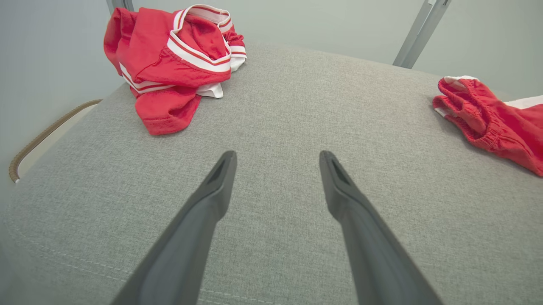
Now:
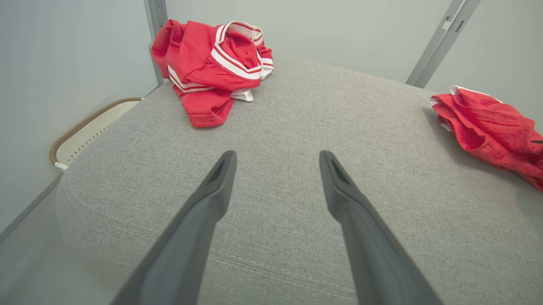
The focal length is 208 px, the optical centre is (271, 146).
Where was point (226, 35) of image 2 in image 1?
[186, 22]
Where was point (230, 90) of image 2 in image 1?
[194, 87]
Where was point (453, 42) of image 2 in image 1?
[440, 17]
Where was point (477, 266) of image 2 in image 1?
[482, 272]
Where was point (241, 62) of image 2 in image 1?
[204, 53]
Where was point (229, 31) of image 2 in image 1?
[190, 17]
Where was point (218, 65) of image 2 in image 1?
[176, 58]
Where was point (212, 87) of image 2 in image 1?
[172, 85]
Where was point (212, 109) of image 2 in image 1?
[170, 112]
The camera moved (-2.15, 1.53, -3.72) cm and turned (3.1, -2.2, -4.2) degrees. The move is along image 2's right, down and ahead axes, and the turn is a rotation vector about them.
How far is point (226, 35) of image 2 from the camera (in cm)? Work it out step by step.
Same point in image 1: (186, 22)
Lens distortion: small
With the camera's turn undone = (186, 22) rotated by (-3.1, 2.2, 4.2) degrees = (206, 33)
Shift in x = 206 - 226 = -20 px
Pixels from centre = 206 - 271 = -65 px
Depth = (focal length · move right - pixels from centre · move ahead) / shift = (208 · (-2.15) - (-65) · (-3.72)) / (-20) = (-447.2 - 241.8) / (-20) = -689 / (-20) = 34.5 cm
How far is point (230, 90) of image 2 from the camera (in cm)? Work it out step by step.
Same point in image 1: (194, 87)
Lens distortion: small
With the camera's turn undone = (194, 87) rotated by (-3.1, 2.2, 4.2) degrees = (208, 95)
Shift in x = 208 - 230 = -22 px
Pixels from centre = 208 - 271 = -63 px
Depth = (focal length · move right - pixels from centre · move ahead) / shift = (208 · (-2.15) - (-63) · (-3.72)) / (-22) = (-447.2 - 234.36) / (-22) = -681.56 / (-22) = 31.0 cm
